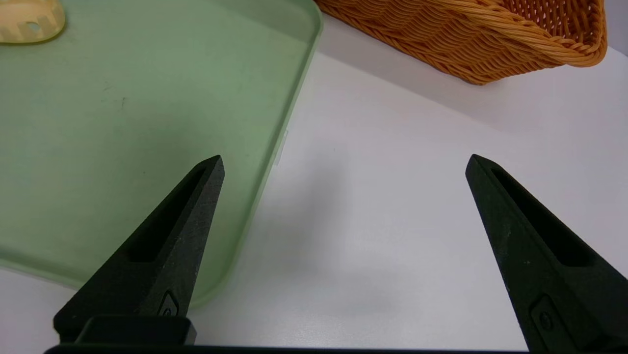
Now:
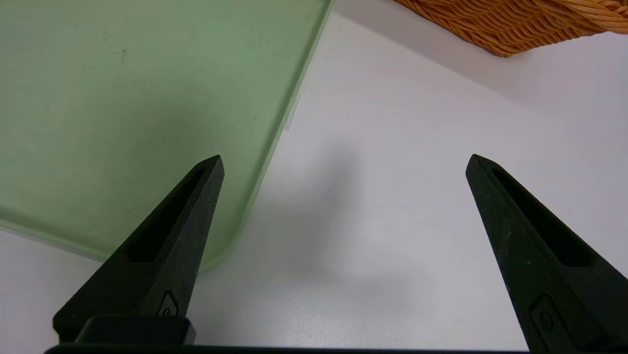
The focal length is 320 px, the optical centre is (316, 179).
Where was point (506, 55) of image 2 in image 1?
[481, 83]
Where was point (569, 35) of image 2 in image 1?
[534, 67]
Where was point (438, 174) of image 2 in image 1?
[420, 199]
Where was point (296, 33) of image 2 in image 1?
[283, 73]
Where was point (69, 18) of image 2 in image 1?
[74, 71]
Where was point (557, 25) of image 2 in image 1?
[521, 59]
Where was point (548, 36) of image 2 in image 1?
[515, 68]
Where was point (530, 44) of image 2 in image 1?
[501, 74]
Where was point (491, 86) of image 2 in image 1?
[468, 113]
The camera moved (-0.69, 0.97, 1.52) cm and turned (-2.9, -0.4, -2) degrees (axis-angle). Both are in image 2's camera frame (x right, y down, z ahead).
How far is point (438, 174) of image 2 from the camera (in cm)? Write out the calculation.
Match in image 1: (420, 199)
Lens distortion: small
Corrected for the turn = (420, 199) rotated by (2.9, 0.4, 2) degrees = (422, 186)
Shift in x = 422 - 438 = -16 px
Pixels from centre = 422 - 316 = 106 px
Depth = (focal length · move right - pixels from centre · move ahead) / shift = (320 · (-0.69) - 106 · 1.52) / (-16) = (-220.8 - 161.12) / (-16) = -381.92 / (-16) = 23.9 cm
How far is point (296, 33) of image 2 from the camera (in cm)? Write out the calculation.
Match in image 1: (283, 73)
Lens distortion: small
Corrected for the turn = (283, 73) rotated by (2.9, 0.4, 2) degrees = (289, 54)
Shift in y = 54 - 33 = 21 px
Pixels from centre = 54 - 179 = -125 px
Depth = (focal length · move down - pixels from centre · move ahead) / shift = (320 · 0.97 - (-125) · 1.52) / 21 = (310.4 - (-190)) / 21 = 500.4 / 21 = 23.8 cm
